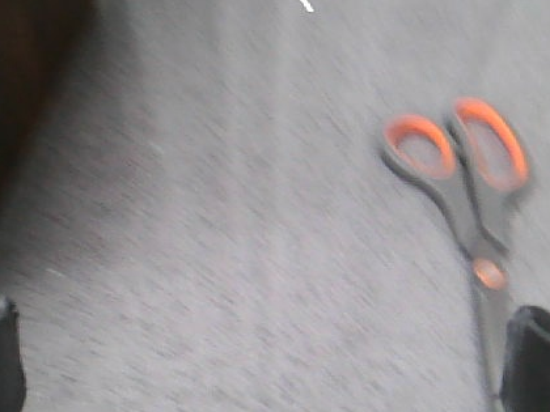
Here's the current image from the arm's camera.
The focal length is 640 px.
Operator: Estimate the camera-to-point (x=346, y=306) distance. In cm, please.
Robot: 30.0
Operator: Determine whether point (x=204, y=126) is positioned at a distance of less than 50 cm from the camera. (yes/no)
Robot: Yes
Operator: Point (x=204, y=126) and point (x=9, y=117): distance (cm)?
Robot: 10.4
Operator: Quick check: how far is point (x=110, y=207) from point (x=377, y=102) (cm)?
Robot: 16.8
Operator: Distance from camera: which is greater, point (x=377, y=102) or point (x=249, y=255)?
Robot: point (x=377, y=102)
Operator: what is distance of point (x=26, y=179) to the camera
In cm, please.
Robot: 34.5
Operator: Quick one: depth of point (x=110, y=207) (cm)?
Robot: 33.4
